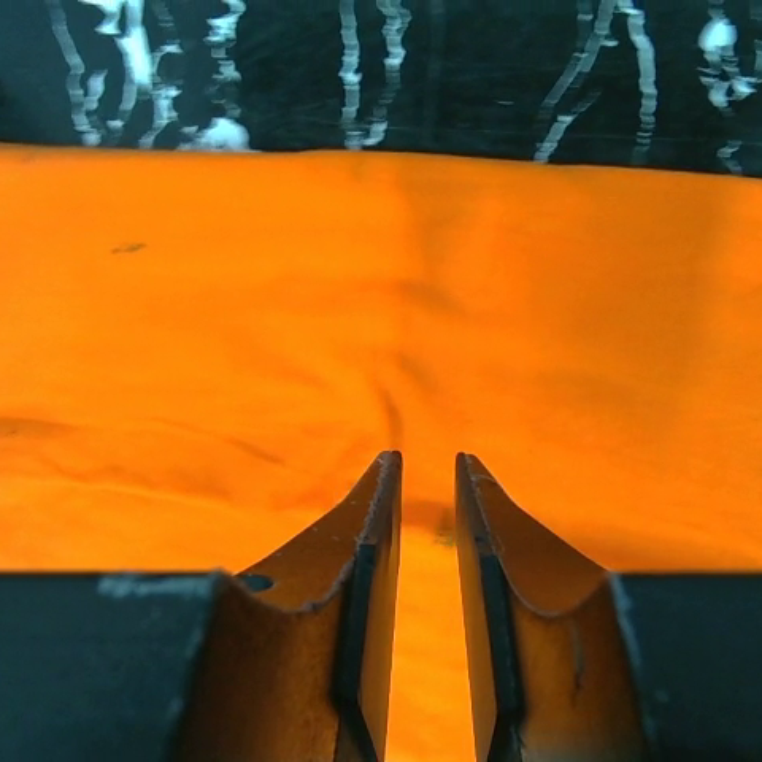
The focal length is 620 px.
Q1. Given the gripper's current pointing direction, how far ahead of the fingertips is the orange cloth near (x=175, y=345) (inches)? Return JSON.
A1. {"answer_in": 2.3}

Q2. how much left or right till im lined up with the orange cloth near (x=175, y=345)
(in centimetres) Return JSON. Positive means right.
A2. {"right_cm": -8.2}

